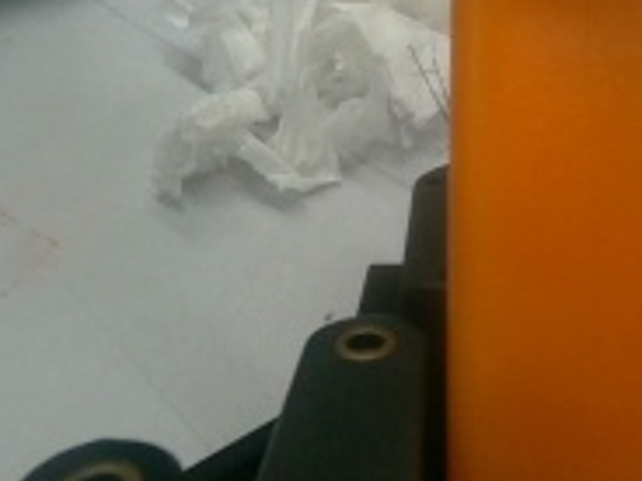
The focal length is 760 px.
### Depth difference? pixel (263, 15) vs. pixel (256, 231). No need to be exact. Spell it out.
six centimetres

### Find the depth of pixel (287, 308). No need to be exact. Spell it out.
twenty-two centimetres

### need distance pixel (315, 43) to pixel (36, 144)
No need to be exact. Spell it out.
thirteen centimetres

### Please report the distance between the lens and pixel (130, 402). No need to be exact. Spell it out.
twenty-two centimetres

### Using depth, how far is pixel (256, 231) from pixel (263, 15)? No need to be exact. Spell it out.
eleven centimetres

